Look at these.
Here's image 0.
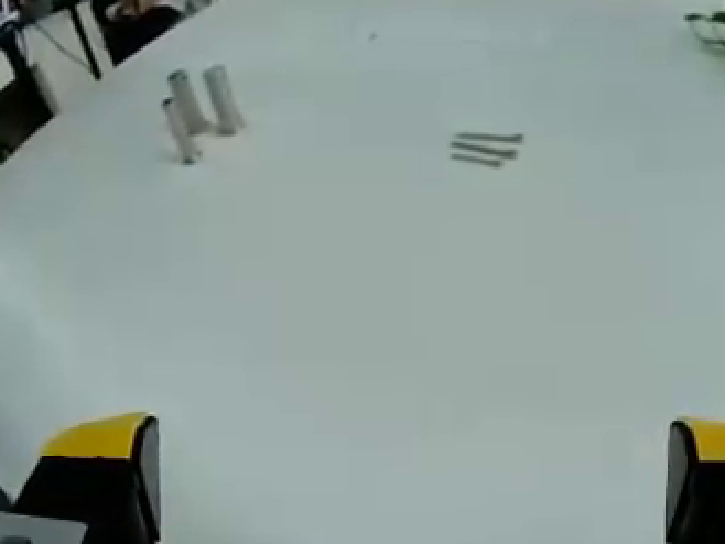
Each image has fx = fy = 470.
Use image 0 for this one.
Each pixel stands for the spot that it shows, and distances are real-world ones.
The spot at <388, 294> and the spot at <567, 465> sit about thirteen centimetres from each other.
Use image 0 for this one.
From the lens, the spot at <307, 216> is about thirty-two centimetres away.
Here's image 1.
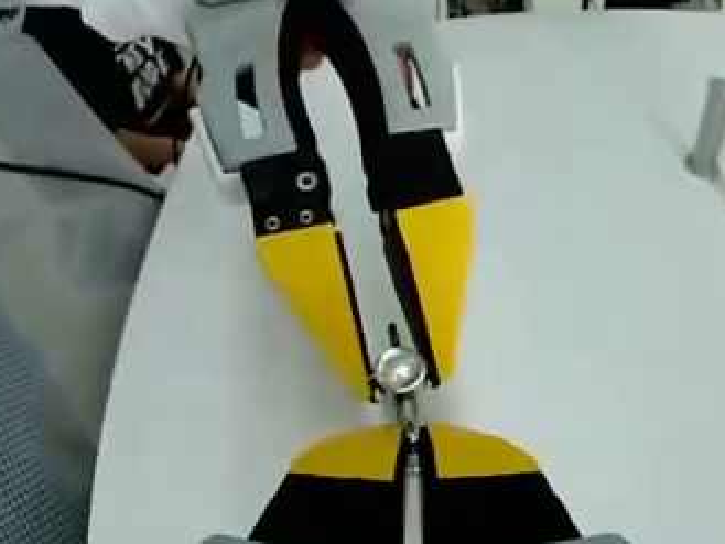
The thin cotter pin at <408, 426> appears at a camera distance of twelve centimetres.
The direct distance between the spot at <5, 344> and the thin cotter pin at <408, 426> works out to twenty-one centimetres.
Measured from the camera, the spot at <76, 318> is twenty-three centimetres away.
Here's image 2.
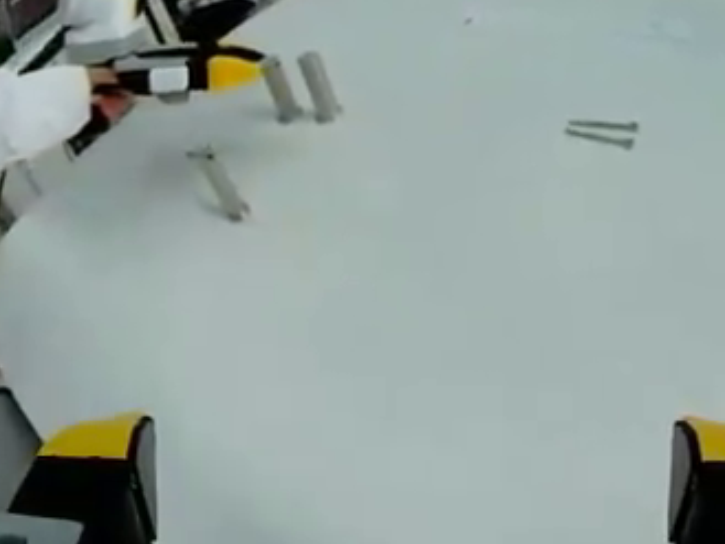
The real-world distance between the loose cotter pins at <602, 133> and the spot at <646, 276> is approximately thirteen centimetres.
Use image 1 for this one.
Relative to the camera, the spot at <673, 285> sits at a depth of nineteen centimetres.
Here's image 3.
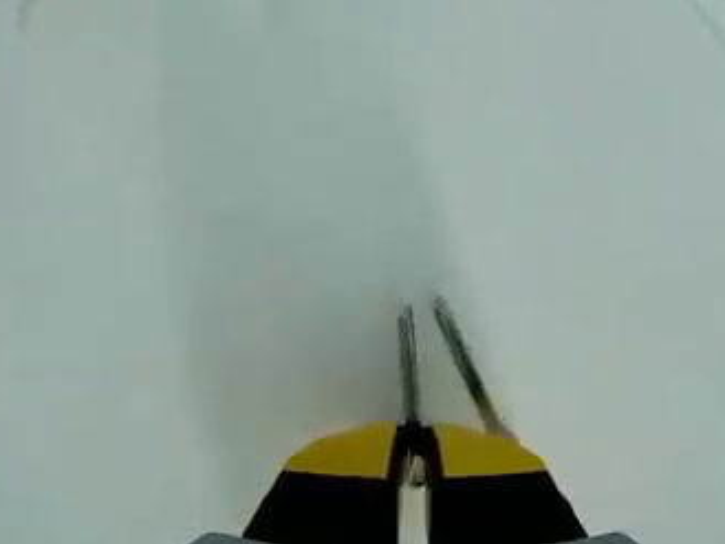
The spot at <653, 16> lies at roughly sixteen centimetres from the camera.
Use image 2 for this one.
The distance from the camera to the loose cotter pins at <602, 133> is twenty-nine centimetres.
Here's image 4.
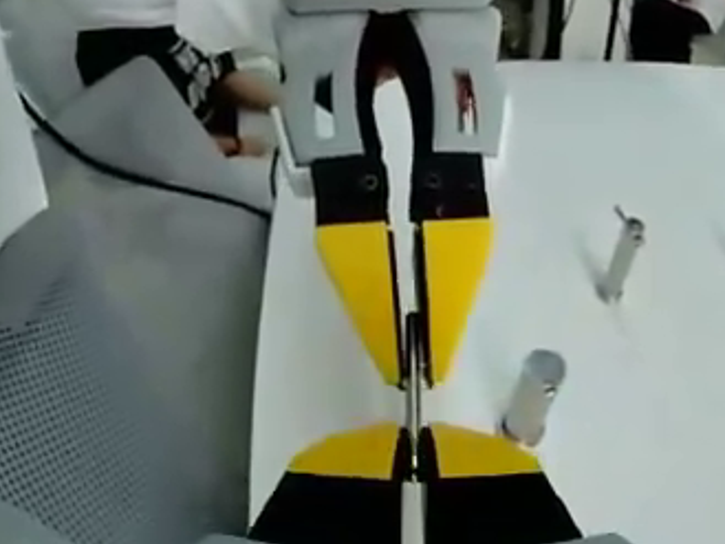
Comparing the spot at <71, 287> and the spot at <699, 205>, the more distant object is the spot at <699, 205>.
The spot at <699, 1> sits one hundred fifty-six centimetres from the camera.
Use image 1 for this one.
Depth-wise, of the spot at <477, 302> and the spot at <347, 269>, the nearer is the spot at <347, 269>.
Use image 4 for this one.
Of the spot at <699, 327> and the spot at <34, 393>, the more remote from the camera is the spot at <699, 327>.
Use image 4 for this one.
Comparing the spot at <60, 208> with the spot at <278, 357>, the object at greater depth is the spot at <278, 357>.
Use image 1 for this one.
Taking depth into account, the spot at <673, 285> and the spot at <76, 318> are thirty-two centimetres apart.
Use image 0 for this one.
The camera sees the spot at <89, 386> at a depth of twenty-five centimetres.
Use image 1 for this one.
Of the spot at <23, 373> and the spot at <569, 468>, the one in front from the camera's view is the spot at <569, 468>.
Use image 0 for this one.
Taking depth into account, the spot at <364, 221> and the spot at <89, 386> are twenty-one centimetres apart.
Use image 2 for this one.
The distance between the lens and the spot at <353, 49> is fifty-two centimetres.
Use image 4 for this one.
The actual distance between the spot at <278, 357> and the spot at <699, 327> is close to twenty-eight centimetres.
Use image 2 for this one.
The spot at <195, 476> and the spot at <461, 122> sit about thirty-one centimetres from each other.
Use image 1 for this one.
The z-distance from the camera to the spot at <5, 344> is nineteen centimetres.
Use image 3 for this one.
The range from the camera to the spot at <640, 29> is sixteen centimetres.
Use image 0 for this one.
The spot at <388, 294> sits twenty-six centimetres from the camera.
